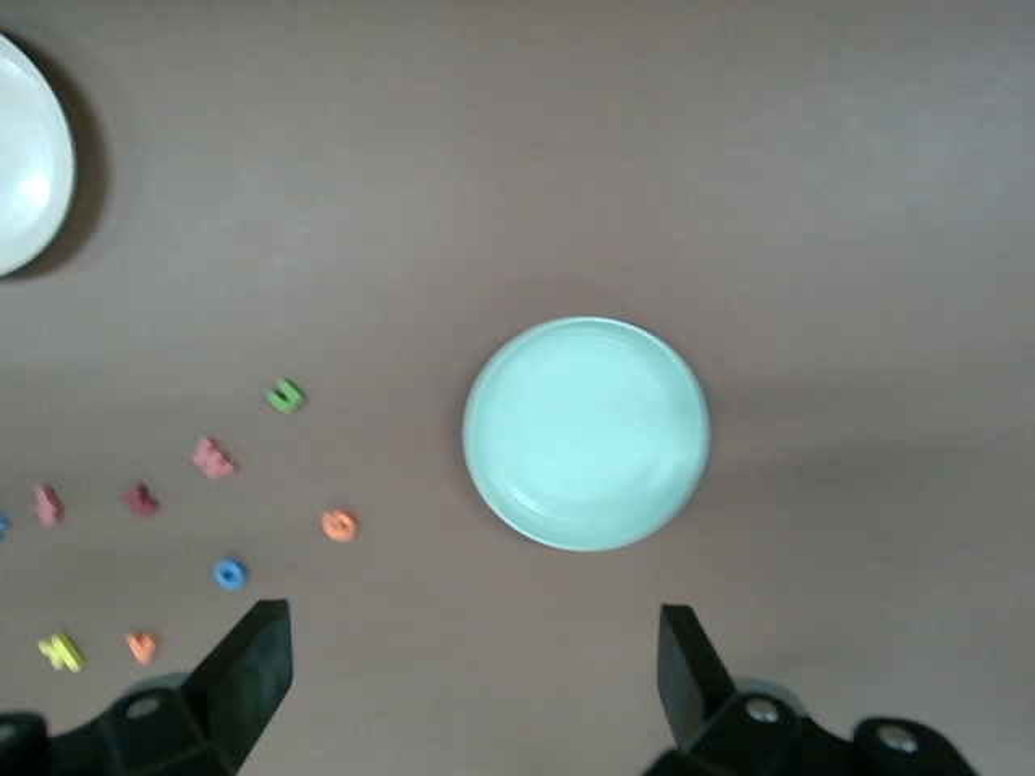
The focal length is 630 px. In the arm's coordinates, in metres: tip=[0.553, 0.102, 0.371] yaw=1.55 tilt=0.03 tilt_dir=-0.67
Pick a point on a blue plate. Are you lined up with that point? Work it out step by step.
Blue plate: pixel (587, 413)
Spot straight below the gripper: (512, 399)
Offset right in the image ≈ 0.063 m
Offset up in the image ≈ -0.013 m
Image right, in the arm's axes = (cos(yaw), sin(yaw)) = (cos(1.55), sin(1.55)) = (0.021, 1.000)
Image up, in the arm's axes = (-sin(yaw), cos(yaw)) = (-1.000, 0.021)
Move = offset right × image right + offset up × image up = 0.063 × (0.021, 1.000) + (-0.013) × (-1.000, 0.021) = (0.014, 0.063) m
New position = tip + move = (0.553, 0.102) + (0.014, 0.063) = (0.567, 0.165) m
Distance to move = √(0.014² + 0.063²) = 0.065 m
Lined up (within 0.02 m)? 0.065 ≥ 0.02, so no
